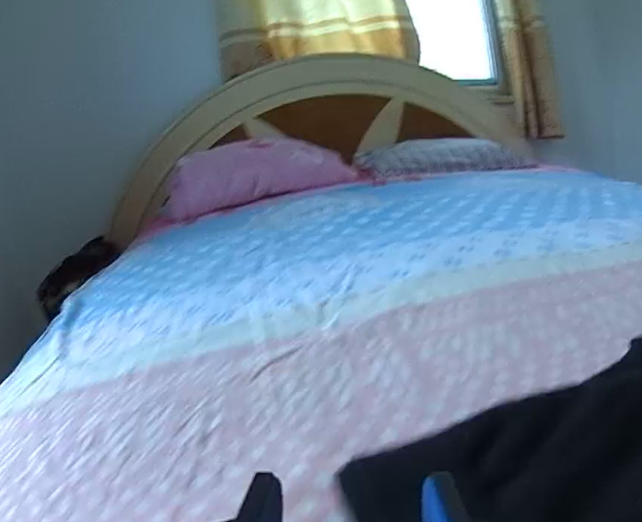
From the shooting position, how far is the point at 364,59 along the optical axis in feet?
6.095

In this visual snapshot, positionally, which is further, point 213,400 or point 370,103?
point 370,103

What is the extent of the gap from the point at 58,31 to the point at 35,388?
1893 millimetres

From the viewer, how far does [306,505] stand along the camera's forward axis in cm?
21.8

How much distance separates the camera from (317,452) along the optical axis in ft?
0.863

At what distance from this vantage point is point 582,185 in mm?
1181

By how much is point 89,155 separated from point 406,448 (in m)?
1.969

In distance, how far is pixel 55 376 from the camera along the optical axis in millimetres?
452

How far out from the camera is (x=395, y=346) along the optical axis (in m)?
0.389

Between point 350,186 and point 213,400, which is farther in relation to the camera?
point 350,186

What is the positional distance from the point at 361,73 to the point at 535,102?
2.810 feet

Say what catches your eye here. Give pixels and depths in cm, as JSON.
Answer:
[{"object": "cream headboard", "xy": [331, 97], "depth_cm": 187.6}, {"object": "pink pillow", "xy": [250, 183], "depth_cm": 145.9}, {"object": "bed", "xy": [286, 323], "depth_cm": 47.8}]

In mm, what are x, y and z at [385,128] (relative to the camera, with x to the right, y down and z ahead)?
(271, -588, 1943)

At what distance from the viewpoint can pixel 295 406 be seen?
1.052ft

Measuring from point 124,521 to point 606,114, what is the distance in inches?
108.01

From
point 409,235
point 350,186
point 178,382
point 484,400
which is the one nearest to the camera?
point 484,400

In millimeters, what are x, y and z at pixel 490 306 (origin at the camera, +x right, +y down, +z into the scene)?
(169, 41, 438)

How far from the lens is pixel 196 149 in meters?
1.834
